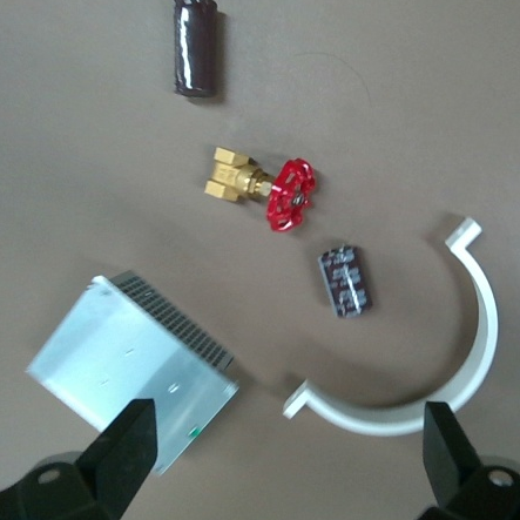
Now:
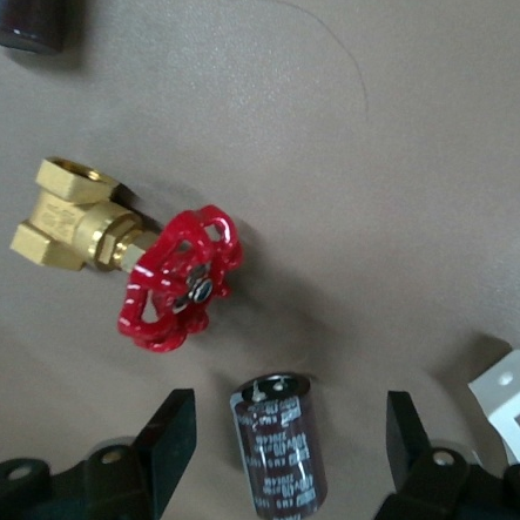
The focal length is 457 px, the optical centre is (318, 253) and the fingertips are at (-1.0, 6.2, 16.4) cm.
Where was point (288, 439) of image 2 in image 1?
[349, 270]
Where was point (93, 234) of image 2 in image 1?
[245, 179]
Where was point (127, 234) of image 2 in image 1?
[260, 178]
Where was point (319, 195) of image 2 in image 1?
[351, 148]
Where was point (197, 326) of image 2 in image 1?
[298, 220]
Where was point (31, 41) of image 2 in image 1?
[203, 92]
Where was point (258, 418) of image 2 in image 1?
[333, 260]
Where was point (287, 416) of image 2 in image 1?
[347, 258]
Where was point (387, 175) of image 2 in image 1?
[385, 133]
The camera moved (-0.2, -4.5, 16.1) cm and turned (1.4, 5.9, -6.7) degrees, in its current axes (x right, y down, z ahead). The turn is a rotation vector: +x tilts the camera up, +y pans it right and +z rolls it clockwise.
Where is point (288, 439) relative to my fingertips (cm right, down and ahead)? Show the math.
Same point in image 1: (349, 270)
Lens distortion: small
With the camera's turn undone = (349, 270) rotated by (-1.4, -5.9, 6.7) degrees = (299, 282)
Disparity in y = 282 - 439 = -157 px
Pixels from centre = 282 - 253 = 29 px
Depth = (focal length × move down - pixels from centre × move ahead) / disparity = (457 × (-4.5) - 29 × 16.1) / (-157) = (-2056.5 - 466.9) / (-157) = -2523.4 / (-157) = 16.1 cm
Right of the camera = (x - centre x) × depth / focal length = (288 - 318) × 16.1 / 457 = -1.1 cm
Down from the camera = (y - centre y) × depth / focal length = (439 - 253) × 16.1 / 457 = 6.6 cm
From the fingertips = (right, down, depth) - fingertips = (-1.1, 6.6, 16.1) - (-1.0, 6.2, 16.4) = (-0.1, 0.4, -0.3) cm
Would closing now pinch that exact spot? yes
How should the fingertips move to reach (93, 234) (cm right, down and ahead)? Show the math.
Same point in image 1: (245, 179)
Lens distortion: small
With the camera's turn undone = (245, 179) rotated by (-1.4, -5.9, 6.7) degrees = (205, 178)
Disparity in x = 205 - 93 = 112 px
Pixels from centre = 205 - 318 = -113 px
Depth = (focal length × move right - pixels from centre × move ahead) / disparity = (457 × (-0.2) - (-113) × 16.1) / 112 = (-91.4 - (-1819.3)) / 112 = 1727.9 / 112 = 15.4 cm
Right of the camera = (x - centre x) × depth / focal length = (93 - 318) × 15.4 / 457 = -7.6 cm
Down from the camera = (y - centre y) × depth / focal length = (234 - 253) × 15.4 / 457 = -0.6 cm
From the fingertips = (right, down, depth) - fingertips = (-7.6, -0.6, 15.4) - (-1.0, 6.2, 16.4) = (-6.6, -6.8, -1.0) cm
Would closing now pinch that exact spot? no
